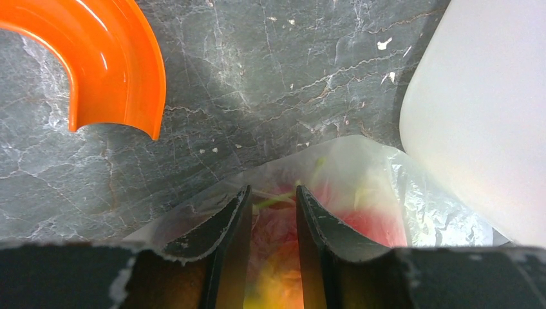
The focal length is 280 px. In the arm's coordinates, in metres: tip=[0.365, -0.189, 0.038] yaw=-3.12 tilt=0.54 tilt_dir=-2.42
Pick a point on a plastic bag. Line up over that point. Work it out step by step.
Plastic bag: pixel (362, 177)
Going straight down, the gripper lands at: (254, 163)
Offset right in the image ≈ 0.076 m
Offset up in the image ≈ -0.023 m
Image right, in the arm's axes = (cos(yaw), sin(yaw)) = (cos(-3.12), sin(-3.12)) = (-1.000, -0.022)
Image up, in the arm's axes = (-sin(yaw), cos(yaw)) = (0.022, -1.000)
Move = offset right · image right + offset up · image up = 0.076 · (-1.000, -0.022) + (-0.023) · (0.022, -1.000) = (-0.077, 0.021) m
Target = tip + move = (0.365, -0.189) + (-0.077, 0.021) = (0.288, -0.168) m
Distance to move = √((-0.077)² + 0.021²) = 0.080 m
Lined up already (within 0.02 m)? 0.080 ≥ 0.02, so no
